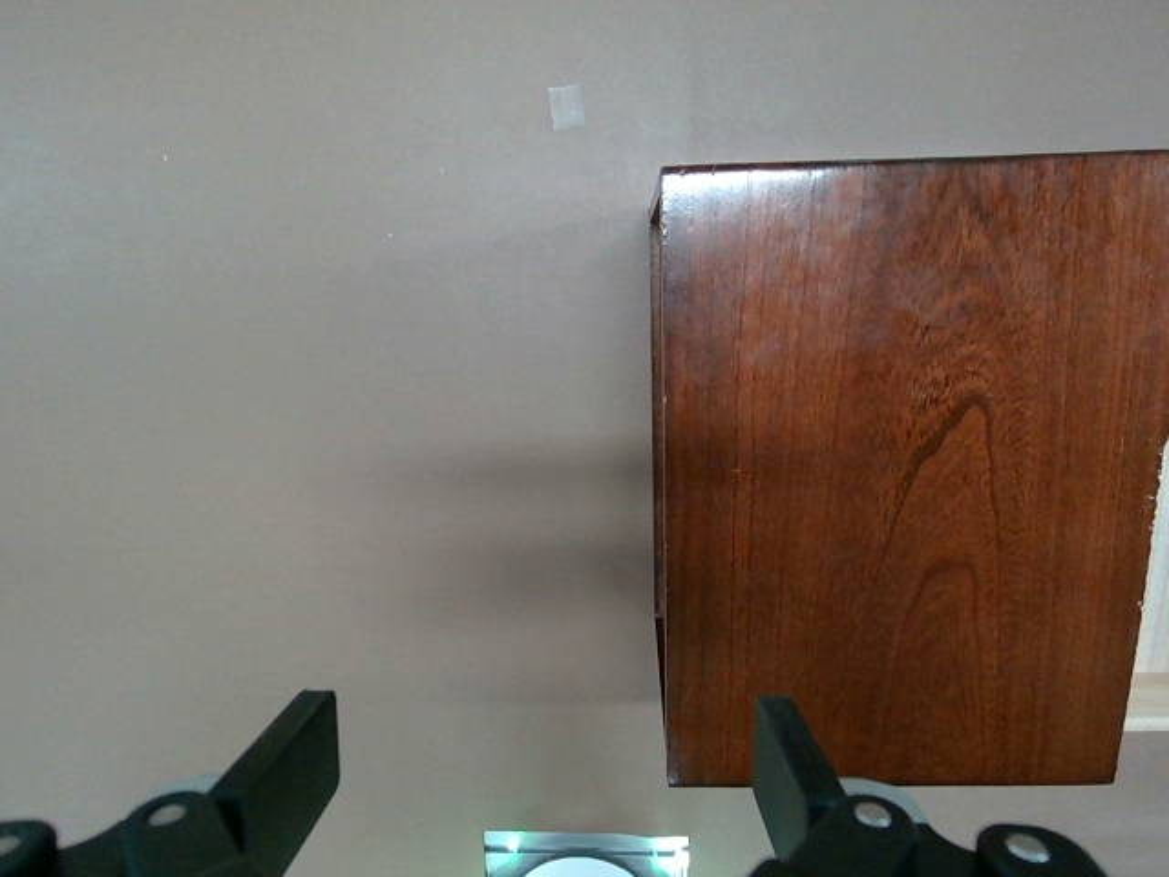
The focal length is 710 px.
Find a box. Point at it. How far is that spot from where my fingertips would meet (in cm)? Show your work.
Where the fingertips would meet: at (545, 714), depth: about 16.4 cm
Box: at (895, 459), depth: about 36.4 cm
Ahead = object depth - fingertip depth = 36.4 - 16.4 = 20.0 cm
Right of the fingertips: about 16.8 cm
Down from the fingertips: about -5.6 cm
Total distance = sqrt(ahead^2 + right^2 + down^2) = sqrt(20.0^2 + 16.8^2 + (-5.6)^2) = 26.7 cm
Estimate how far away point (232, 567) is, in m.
0.62
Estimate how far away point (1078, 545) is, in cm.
37.1
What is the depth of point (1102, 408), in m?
0.35
